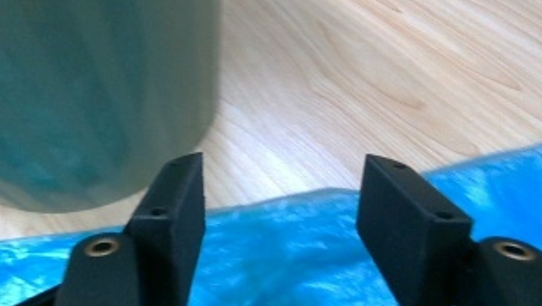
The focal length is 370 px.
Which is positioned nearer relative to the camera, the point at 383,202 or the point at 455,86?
the point at 383,202

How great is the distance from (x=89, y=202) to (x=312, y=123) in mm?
130

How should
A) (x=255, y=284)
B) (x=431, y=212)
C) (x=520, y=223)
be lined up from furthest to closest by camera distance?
(x=520, y=223) > (x=255, y=284) > (x=431, y=212)

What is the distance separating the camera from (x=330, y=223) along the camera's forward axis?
18.5 centimetres

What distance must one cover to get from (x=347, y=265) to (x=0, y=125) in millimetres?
149

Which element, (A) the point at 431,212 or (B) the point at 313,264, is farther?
(B) the point at 313,264

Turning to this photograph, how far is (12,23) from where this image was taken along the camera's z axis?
0.305ft

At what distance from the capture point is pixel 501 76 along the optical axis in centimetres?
25.2

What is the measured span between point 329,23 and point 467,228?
233mm

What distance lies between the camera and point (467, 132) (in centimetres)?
22.4

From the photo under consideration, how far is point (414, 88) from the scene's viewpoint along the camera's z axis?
0.243 m

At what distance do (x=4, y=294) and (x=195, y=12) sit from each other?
0.149m

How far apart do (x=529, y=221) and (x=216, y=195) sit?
0.157 m

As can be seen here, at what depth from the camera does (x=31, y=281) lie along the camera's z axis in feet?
0.522

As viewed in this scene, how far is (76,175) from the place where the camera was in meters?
0.156

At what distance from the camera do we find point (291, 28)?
0.895ft

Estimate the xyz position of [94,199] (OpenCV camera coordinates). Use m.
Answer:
(-0.088, 0.023, 0.178)

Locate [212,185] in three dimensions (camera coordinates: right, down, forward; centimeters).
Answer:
(-3.1, 1.7, 19.7)

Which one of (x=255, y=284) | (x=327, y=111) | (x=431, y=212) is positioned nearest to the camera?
(x=431, y=212)

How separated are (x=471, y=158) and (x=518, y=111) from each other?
0.052 meters

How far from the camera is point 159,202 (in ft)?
0.249

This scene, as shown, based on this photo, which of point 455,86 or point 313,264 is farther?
point 455,86

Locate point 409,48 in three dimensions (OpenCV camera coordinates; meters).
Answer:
(0.095, -0.072, 0.264)
